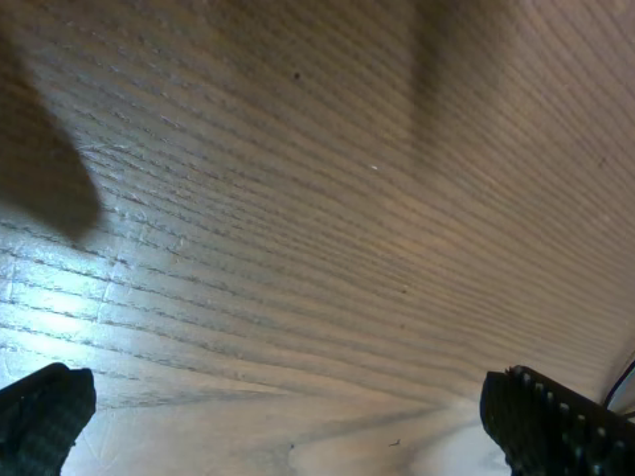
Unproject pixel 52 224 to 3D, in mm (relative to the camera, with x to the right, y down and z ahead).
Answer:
(-67, -4, 104)

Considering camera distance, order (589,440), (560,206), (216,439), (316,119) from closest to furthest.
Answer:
(589,440)
(316,119)
(216,439)
(560,206)

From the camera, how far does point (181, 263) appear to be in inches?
4.97

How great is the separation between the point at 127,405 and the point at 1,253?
0.229ft

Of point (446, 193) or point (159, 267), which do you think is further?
point (446, 193)

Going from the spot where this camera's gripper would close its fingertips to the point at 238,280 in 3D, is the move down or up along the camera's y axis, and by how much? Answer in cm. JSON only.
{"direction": "up", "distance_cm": 2.0}

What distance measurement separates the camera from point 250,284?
0.142 metres

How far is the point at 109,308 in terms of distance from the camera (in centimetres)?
12.3

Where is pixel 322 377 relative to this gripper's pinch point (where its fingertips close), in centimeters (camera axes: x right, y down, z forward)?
(0.9, 2.6, 8.8)

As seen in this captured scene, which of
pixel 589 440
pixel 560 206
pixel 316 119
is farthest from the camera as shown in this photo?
pixel 560 206

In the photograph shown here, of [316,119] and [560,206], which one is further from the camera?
[560,206]

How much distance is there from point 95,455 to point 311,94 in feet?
0.476

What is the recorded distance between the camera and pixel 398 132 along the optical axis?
0.452 ft

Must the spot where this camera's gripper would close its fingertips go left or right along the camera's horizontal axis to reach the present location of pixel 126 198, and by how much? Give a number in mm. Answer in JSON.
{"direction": "left", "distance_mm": 43}

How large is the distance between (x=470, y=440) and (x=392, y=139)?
233 millimetres

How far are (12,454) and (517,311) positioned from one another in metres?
0.220

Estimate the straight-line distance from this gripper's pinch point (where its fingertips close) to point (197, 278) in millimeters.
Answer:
52

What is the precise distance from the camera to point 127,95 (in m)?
0.098

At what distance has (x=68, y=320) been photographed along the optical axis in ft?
0.389

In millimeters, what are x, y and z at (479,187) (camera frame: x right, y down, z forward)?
(61, -19, 167)

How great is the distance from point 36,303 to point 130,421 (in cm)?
6.0

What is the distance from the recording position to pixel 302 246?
0.470ft

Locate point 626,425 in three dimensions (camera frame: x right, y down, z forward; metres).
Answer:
(0.048, 0.029, 0.070)

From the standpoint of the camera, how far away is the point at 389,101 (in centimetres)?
13.0

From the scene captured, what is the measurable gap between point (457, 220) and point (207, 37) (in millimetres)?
114

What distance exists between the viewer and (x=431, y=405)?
0.783 feet

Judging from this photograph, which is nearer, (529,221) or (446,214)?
(446,214)
